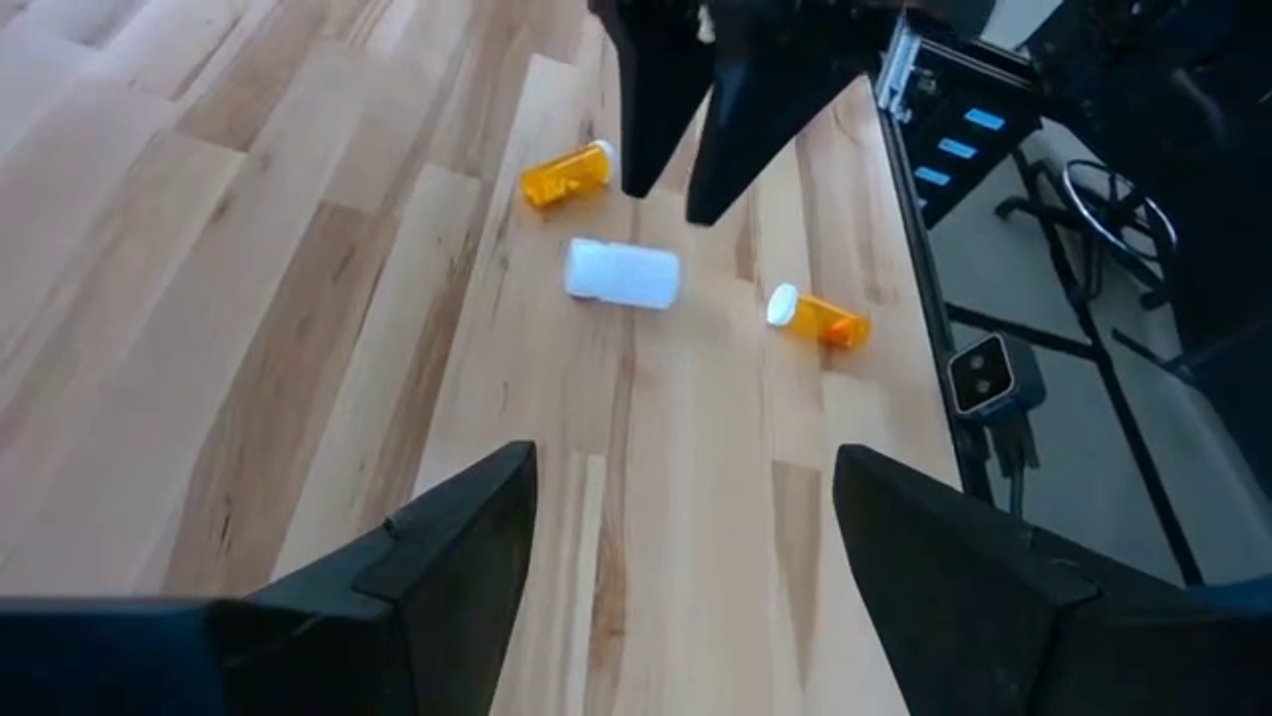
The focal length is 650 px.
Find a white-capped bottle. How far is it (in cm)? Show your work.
Position in the image: (625, 275)
Endpoints: (567, 265), (679, 283)
Span in the image = √((679 - 567)² + (283 - 265)²) = 113 px
True span ≈ 6.4 cm
Distance from the camera = focal length · true span / span in the image = 650 · 6.4 / 113 = 36.8 cm
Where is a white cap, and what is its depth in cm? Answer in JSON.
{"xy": [784, 301], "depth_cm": 40.5}
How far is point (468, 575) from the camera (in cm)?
7.3
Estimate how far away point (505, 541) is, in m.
0.086
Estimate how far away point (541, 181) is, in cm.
39.4
